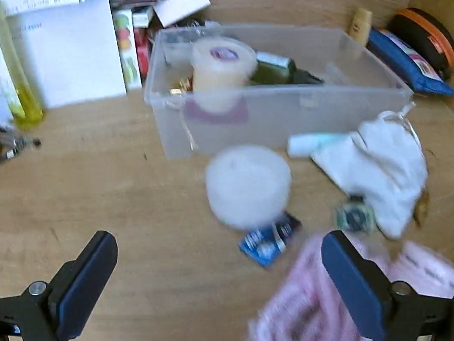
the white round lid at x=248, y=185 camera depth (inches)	7.2
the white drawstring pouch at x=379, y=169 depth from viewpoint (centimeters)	19.6
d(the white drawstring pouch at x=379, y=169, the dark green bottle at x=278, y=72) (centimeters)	16.6
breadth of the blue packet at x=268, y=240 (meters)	0.024
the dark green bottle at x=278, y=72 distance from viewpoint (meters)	0.296
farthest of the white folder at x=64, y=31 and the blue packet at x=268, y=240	white folder
